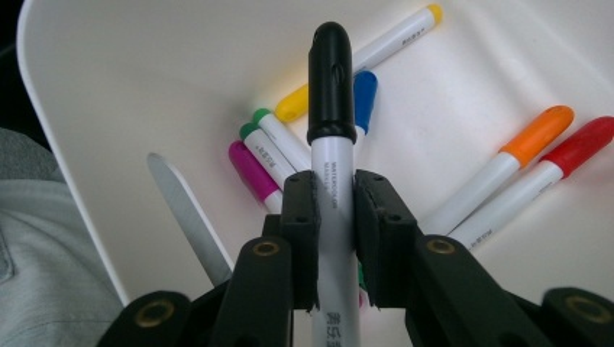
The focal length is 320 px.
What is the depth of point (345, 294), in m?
0.092
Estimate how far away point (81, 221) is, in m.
0.254
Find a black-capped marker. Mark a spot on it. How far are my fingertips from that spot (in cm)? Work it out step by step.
Where the fingertips would meet: at (331, 191), depth ≈ 11.2 cm
Black-capped marker: at (332, 87), depth ≈ 11.2 cm
Ahead = object depth − fingertip depth = 11.2 − 11.2 = 0.0 cm
Right of the fingertips ≈ 0.0 cm
Down from the fingertips ≈ -3.7 cm
Straight-line distance = √(ahead² + right² + down²) = √(0.0² + 0.0² + (-3.7)²) = 3.7 cm
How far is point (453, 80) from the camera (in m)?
0.219
